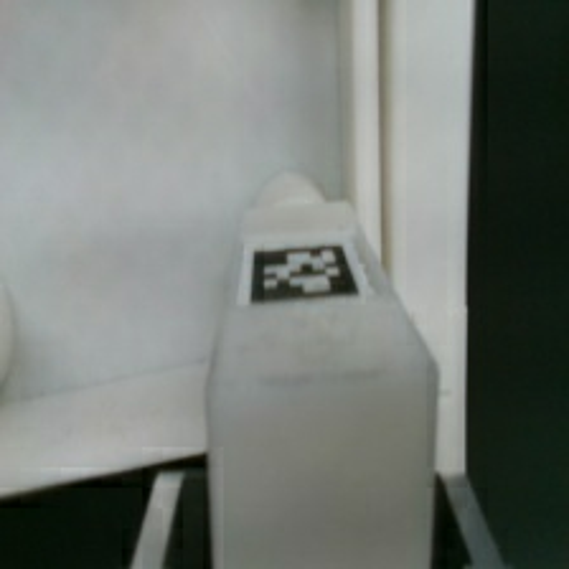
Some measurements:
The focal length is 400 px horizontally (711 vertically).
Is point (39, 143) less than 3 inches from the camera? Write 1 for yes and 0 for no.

0

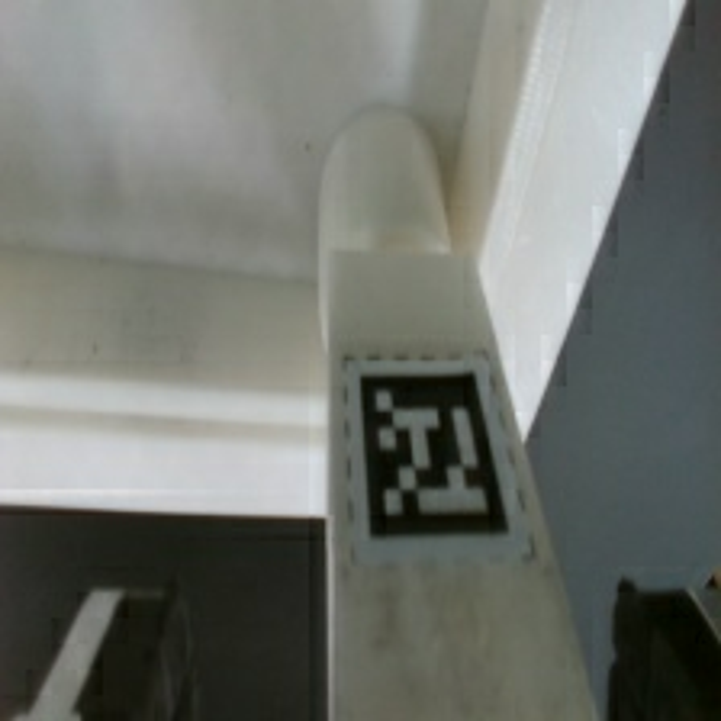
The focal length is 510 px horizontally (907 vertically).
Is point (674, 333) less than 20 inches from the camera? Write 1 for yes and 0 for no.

1

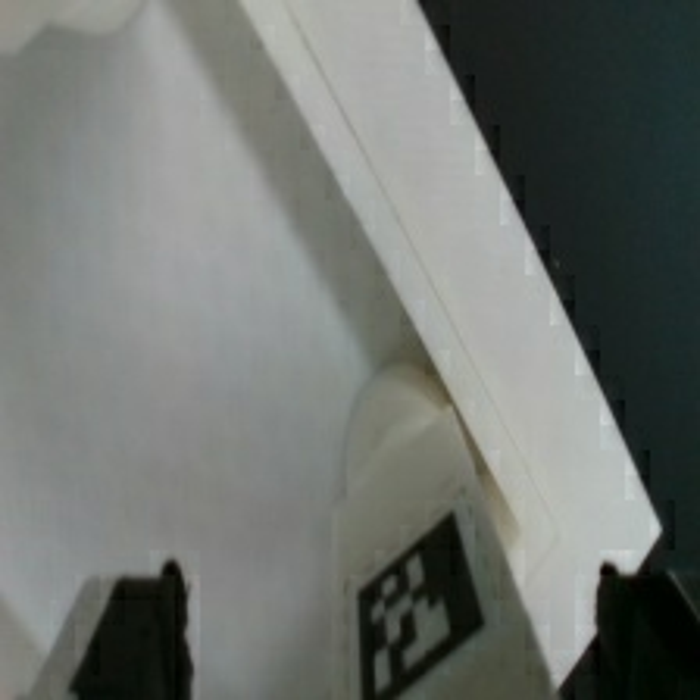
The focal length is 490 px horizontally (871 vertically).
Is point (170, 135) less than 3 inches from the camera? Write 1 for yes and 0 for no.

0

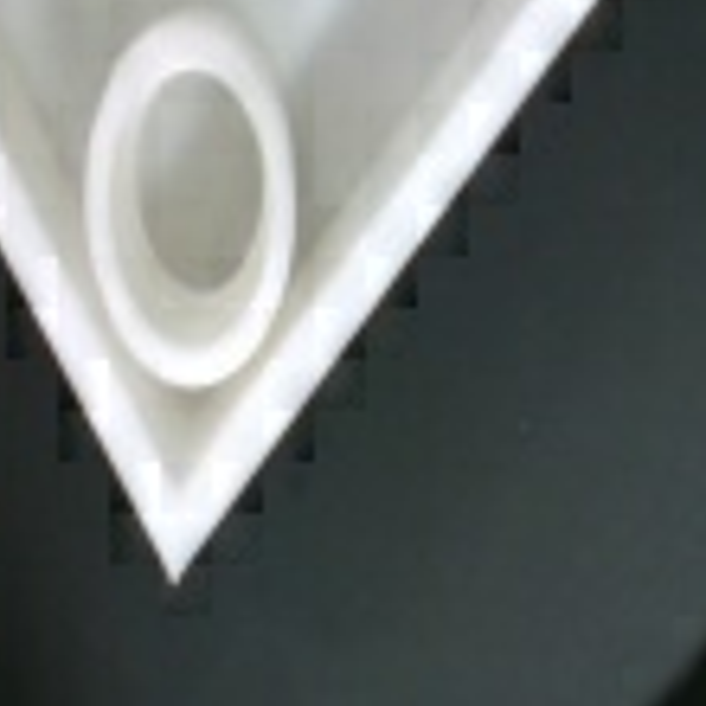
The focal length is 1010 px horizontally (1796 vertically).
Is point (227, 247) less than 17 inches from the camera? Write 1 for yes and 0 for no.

1

